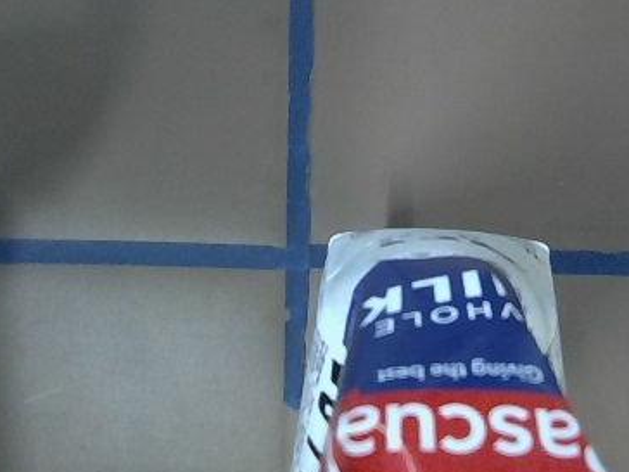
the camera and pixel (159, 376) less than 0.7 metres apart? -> yep
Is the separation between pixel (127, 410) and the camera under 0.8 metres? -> yep
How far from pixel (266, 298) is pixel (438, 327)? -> The distance is about 0.169 metres.
